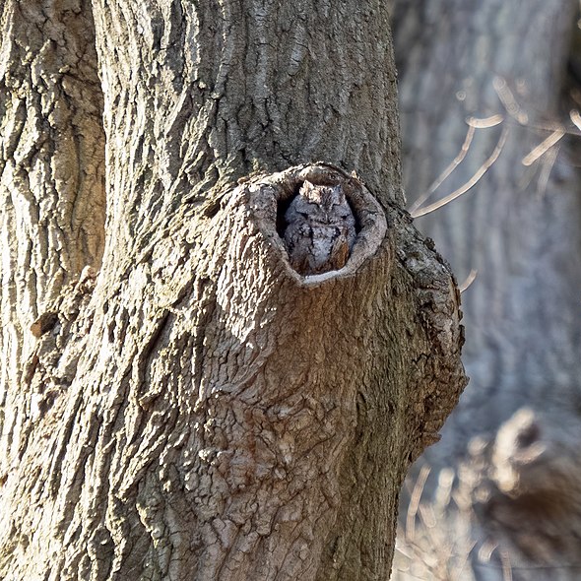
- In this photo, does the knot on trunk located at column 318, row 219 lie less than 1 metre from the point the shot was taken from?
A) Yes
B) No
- B
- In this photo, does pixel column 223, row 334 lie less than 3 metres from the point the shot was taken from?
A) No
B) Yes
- B
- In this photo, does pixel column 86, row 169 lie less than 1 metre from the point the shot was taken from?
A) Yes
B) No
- B
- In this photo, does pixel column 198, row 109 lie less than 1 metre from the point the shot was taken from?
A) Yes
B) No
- B
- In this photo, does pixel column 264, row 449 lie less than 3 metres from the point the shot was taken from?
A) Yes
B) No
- A
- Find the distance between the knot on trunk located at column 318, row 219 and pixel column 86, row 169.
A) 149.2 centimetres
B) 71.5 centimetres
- B
